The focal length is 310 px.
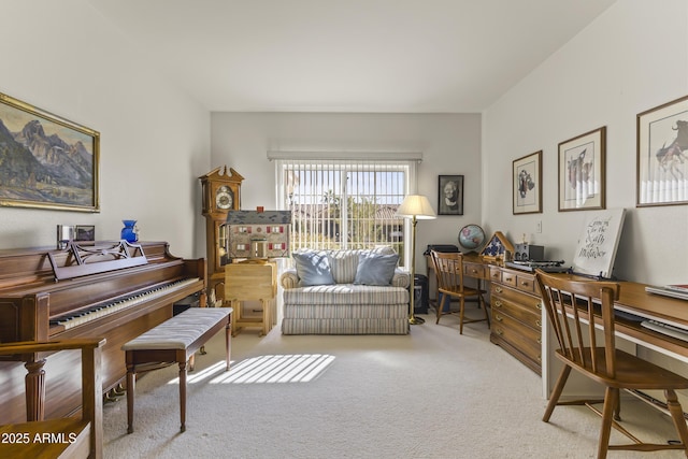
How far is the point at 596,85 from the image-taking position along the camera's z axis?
2426 mm

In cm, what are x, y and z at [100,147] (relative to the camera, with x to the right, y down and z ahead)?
(-186, -62, 238)

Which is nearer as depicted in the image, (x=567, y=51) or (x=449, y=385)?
(x=449, y=385)

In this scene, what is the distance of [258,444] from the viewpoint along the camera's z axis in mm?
1657

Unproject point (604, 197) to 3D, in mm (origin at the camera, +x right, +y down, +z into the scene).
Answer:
(1982, -245, 2371)

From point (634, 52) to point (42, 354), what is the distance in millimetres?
3708

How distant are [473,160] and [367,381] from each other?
3.42 meters

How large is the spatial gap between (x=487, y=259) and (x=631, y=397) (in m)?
1.69

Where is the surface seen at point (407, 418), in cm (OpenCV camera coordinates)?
(38, 114, 188)

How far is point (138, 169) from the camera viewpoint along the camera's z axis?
284cm

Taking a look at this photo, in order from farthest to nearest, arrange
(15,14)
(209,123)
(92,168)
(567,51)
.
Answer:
(209,123)
(567,51)
(92,168)
(15,14)

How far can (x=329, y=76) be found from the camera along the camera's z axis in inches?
130

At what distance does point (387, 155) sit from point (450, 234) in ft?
4.74

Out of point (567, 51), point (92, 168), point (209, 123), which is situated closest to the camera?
point (92, 168)

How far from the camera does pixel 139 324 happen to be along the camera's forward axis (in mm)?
2434

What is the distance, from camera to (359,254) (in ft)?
12.9

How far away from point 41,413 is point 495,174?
4501 millimetres

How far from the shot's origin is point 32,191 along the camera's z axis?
184 cm

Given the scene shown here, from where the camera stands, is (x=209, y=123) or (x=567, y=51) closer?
(x=567, y=51)

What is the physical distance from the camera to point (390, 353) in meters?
2.85

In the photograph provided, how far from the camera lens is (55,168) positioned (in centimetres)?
199

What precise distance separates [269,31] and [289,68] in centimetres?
60

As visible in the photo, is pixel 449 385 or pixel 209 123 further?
pixel 209 123
